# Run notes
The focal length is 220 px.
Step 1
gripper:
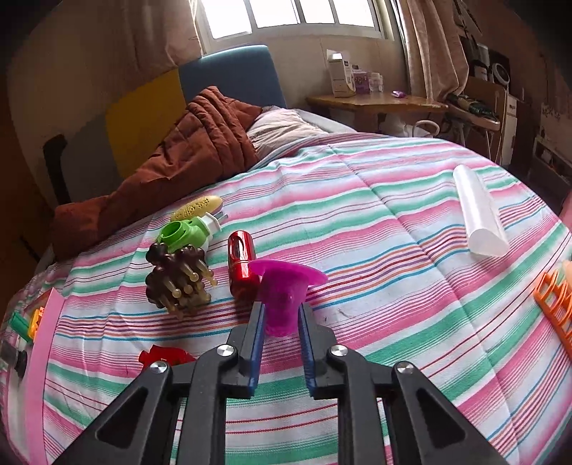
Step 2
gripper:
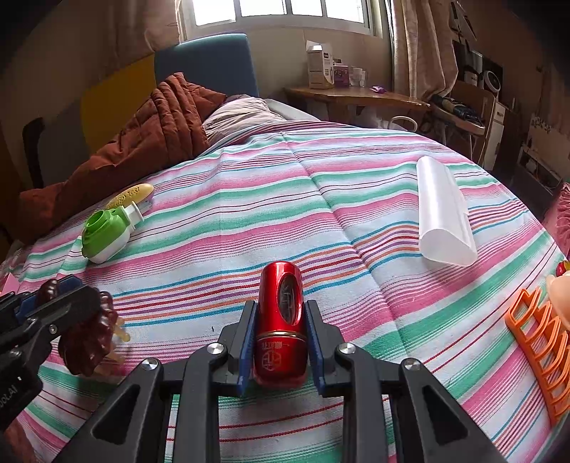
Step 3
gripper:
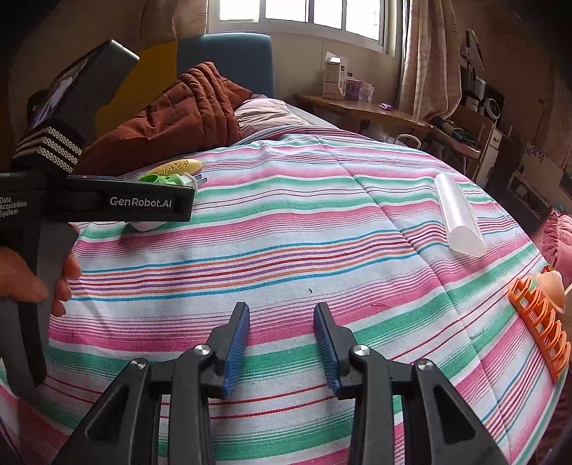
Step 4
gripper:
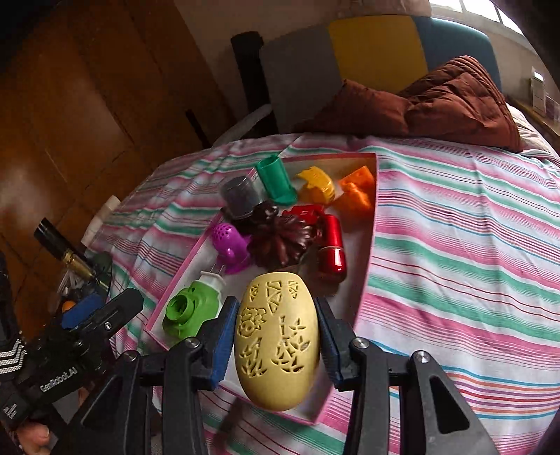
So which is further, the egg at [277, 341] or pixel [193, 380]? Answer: egg at [277, 341]
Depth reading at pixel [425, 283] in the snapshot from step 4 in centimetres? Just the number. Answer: 15.0
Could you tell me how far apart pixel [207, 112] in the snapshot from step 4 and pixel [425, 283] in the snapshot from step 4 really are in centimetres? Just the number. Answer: 144.7
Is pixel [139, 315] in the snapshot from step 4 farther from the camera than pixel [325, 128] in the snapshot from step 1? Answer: No.
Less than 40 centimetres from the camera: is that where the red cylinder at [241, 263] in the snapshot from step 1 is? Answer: Yes.
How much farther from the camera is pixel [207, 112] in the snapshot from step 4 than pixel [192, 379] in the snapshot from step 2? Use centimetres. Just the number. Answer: 108.8
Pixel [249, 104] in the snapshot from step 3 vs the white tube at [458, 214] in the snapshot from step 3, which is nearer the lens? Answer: white tube at [458, 214] in the snapshot from step 3
